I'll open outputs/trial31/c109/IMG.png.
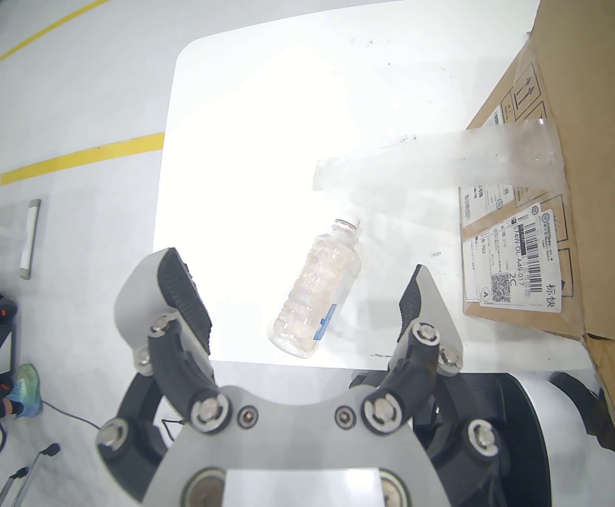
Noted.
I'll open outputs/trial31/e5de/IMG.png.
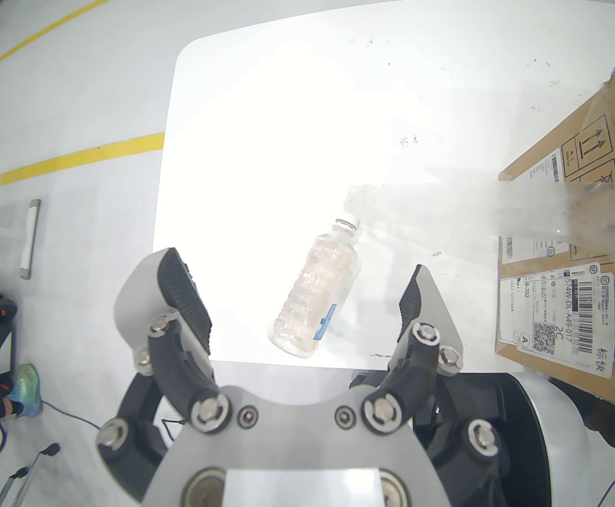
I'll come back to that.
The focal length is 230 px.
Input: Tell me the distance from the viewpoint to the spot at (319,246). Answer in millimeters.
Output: 271
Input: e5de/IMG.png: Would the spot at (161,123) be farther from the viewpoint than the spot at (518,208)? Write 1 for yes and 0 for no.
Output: 1
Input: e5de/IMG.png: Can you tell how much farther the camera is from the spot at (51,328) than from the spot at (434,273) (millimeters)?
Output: 827
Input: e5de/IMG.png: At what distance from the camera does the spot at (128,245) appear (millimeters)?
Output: 1097
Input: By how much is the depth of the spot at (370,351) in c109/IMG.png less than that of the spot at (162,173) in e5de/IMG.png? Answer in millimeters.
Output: 98
